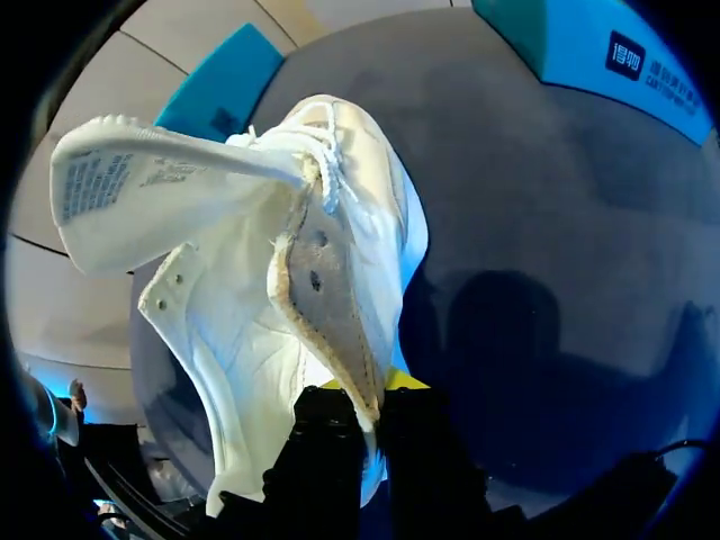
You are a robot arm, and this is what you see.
The surface at 434,341 is how far from the camera? No need to be exact.
Answer:
14 cm
I want to know how far the surface at 242,117 is from the camera. No need to be exact.
Answer:
27 cm
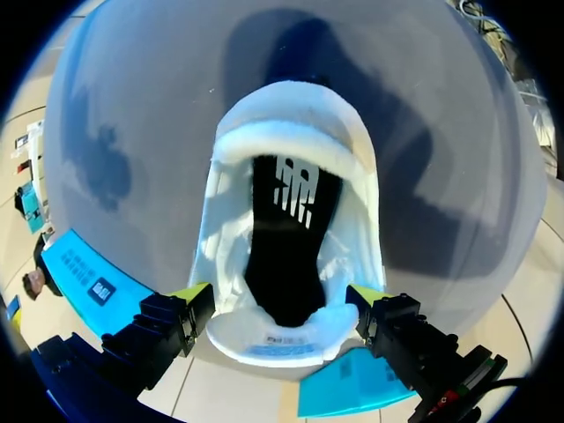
The surface at 392,254 is how far from the camera? No need to be exact.
Answer:
19 cm
I want to know how far the surface at 305,58 is from the camera. No need to be exact.
Answer:
12 cm
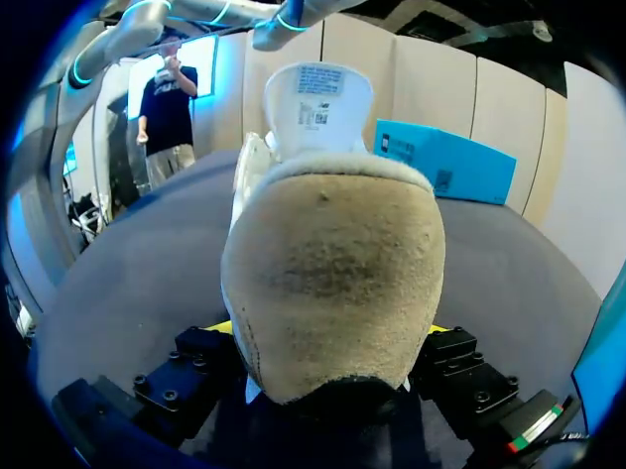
The surface at 200,105 is how far from the camera? No need to be exact.
Answer:
154 cm
I want to know how far the surface at 197,243 is from the camera. No need to be exact.
Answer:
22 cm
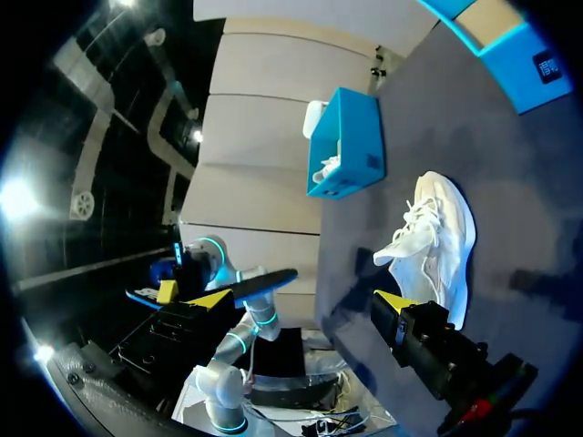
The surface at 358,128 is how far from the camera? No need to be exact.
Answer:
49 cm
I want to know how far the surface at 373,204 is from the camera. No need to be exact.
Answer:
55 cm
